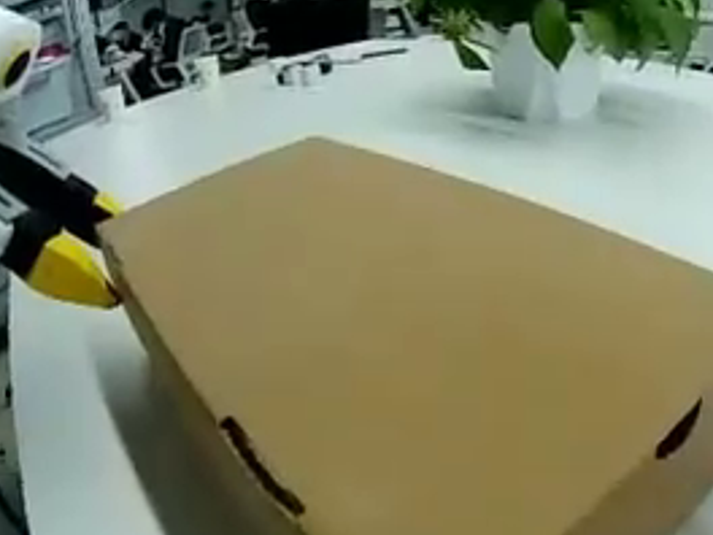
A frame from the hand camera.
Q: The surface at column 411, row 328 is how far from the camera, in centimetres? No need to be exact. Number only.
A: 16
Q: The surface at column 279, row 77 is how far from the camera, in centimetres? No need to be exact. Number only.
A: 120
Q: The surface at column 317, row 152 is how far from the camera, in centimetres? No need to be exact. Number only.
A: 33
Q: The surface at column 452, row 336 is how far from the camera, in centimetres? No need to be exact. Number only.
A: 16
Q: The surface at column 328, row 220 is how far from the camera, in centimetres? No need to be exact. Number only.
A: 24
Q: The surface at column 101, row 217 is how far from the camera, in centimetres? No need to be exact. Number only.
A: 32
